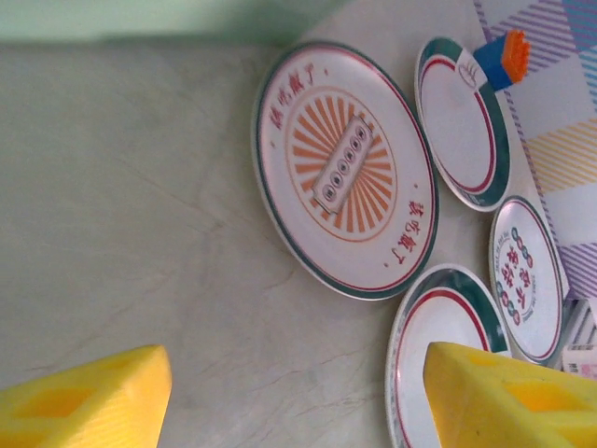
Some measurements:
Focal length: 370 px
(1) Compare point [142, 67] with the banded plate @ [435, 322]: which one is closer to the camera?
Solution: Closer: point [142, 67]
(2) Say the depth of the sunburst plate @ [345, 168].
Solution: Depth: 0.260 m.
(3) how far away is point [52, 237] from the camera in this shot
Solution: I'd say 0.149 m.
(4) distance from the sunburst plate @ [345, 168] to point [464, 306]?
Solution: roughly 0.169 m
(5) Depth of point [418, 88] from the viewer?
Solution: About 0.320 m from the camera.
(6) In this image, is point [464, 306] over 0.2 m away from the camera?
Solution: Yes.
